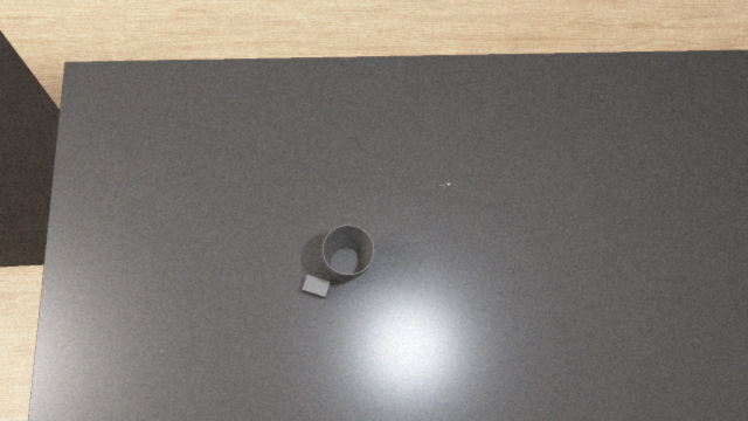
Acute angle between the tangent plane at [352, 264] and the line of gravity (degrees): 90
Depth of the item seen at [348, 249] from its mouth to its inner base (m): 0.083
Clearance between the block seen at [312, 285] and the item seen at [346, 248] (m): 0.014
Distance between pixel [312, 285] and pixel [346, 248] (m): 0.098
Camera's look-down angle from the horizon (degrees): 69
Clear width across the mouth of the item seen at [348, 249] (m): 0.087
